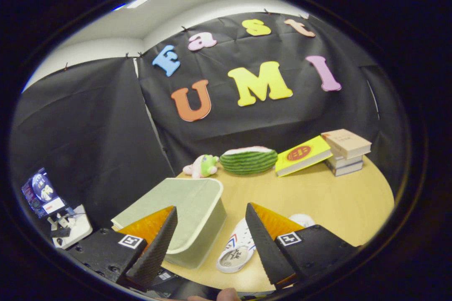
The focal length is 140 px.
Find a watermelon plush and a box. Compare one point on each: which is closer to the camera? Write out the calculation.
Watermelon plush: pixel (247, 160), depth ~ 62.9 cm
Box: pixel (179, 188), depth ~ 41.3 cm
Depths: 41.3 < 62.9
Answer: box
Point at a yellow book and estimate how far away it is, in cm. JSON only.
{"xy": [311, 151], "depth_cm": 48.7}
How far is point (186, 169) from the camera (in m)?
0.872
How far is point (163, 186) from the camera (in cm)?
43.1
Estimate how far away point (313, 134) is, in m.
0.689
